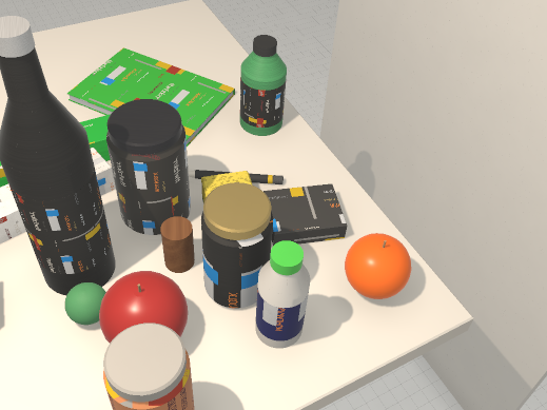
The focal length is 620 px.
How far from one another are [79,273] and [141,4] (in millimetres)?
1962

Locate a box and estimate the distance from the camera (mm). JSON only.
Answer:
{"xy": [306, 214], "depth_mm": 730}

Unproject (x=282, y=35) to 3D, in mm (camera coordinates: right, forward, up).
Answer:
(36, 2310, 631)

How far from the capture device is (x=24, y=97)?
50.1cm

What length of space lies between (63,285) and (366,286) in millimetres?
315

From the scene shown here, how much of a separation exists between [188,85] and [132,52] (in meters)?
0.12

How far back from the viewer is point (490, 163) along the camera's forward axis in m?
1.02

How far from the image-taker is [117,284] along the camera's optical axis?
0.60 m

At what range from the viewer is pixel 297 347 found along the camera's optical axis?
2.100ft

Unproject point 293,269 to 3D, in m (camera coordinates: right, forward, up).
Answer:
(0.018, 0.555, -0.058)

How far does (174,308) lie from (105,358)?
0.12 meters

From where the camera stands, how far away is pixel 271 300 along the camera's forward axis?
0.58m

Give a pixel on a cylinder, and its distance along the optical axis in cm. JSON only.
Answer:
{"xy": [177, 243], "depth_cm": 65.7}

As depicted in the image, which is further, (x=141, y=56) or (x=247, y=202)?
(x=141, y=56)

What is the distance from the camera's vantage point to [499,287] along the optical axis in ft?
3.63

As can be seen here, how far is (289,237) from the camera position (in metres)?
0.72

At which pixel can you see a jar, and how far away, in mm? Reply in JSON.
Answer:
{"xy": [235, 242], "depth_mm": 584}

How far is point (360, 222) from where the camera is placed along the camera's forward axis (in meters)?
0.76
